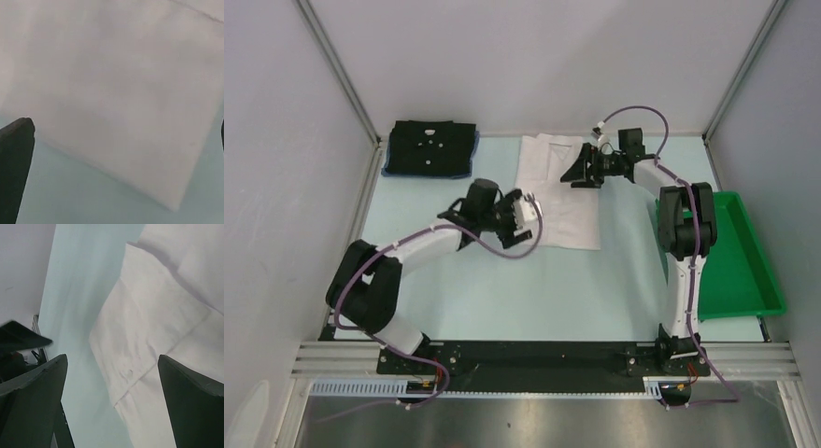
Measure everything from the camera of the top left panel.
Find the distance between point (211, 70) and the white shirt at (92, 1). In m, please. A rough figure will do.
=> 0.10 metres
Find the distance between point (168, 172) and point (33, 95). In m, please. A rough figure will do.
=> 0.11 metres
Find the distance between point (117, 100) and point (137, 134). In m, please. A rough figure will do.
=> 0.03 metres
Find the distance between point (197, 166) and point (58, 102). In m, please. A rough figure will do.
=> 0.11 metres
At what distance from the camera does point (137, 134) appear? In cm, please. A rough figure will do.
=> 25 centimetres
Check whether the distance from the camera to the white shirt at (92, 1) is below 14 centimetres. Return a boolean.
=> false
